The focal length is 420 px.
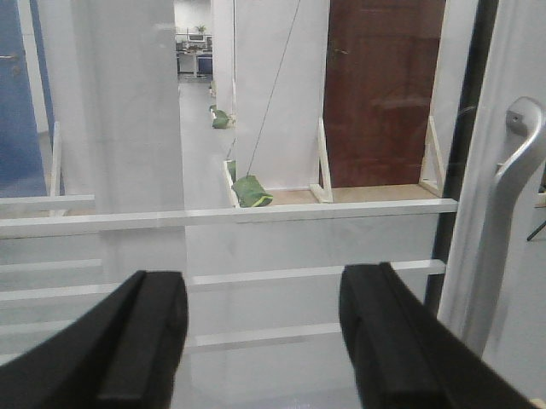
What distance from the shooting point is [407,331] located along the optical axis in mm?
87

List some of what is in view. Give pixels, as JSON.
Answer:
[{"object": "pull handle", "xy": [496, 223]}]

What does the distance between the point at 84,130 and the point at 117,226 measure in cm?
9.4

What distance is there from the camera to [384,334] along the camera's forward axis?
0.087 m

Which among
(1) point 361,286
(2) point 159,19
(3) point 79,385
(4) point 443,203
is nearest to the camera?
(3) point 79,385

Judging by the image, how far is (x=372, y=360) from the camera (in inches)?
3.29

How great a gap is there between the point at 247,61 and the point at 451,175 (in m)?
0.236

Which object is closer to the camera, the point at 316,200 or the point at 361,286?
the point at 361,286

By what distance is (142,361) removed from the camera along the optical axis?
8.1 cm

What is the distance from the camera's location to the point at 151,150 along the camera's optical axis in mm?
394

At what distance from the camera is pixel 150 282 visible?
0.350 ft

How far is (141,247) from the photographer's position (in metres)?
0.421

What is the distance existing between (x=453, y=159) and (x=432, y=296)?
16.5cm

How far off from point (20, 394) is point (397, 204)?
1.348 ft

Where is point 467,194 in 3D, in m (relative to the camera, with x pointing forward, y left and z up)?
(0.430, -0.206, -0.008)

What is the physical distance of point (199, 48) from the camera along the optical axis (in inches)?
14.38

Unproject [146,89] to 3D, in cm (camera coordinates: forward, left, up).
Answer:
(37.8, 10.5, 8.7)

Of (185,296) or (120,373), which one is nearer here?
(120,373)
